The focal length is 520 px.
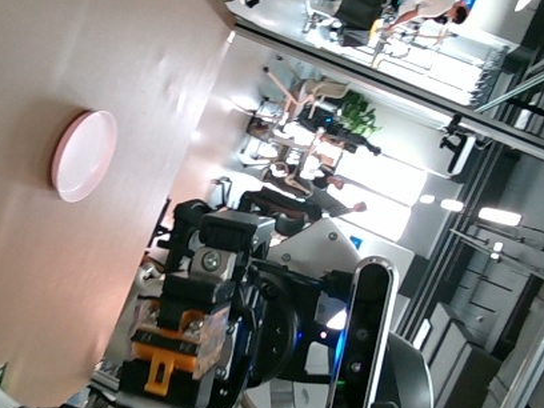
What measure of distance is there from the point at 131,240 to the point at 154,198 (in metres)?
0.139

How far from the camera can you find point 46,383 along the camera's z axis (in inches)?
50.53

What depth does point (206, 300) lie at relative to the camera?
22.7 centimetres

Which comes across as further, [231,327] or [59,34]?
[59,34]

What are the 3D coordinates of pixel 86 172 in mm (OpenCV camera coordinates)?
(-371, -62, 1017)

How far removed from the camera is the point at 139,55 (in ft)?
3.451

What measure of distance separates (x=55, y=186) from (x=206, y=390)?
0.798 m

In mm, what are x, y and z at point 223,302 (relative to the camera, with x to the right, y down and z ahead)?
(-23, 47, 247)

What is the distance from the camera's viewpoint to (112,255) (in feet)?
4.506

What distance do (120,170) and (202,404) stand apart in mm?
1038

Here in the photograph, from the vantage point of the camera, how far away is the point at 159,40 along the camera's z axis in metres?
1.107

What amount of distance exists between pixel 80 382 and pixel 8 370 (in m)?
0.521

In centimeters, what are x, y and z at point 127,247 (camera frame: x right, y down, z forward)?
(-41.2, 12.4, 145.4)

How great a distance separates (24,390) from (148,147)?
652 millimetres

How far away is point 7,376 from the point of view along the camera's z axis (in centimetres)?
106.6

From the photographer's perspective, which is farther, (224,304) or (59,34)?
(59,34)

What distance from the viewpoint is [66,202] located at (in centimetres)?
100.1

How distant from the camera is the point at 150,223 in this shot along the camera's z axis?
61.48 inches

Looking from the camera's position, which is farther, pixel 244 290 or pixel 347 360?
pixel 347 360

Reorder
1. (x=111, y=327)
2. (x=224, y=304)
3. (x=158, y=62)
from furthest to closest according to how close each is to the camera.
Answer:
1. (x=111, y=327)
2. (x=158, y=62)
3. (x=224, y=304)

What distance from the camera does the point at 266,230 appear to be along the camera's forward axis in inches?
12.04

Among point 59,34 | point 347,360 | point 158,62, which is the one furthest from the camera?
point 158,62

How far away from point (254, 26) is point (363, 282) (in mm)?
1270
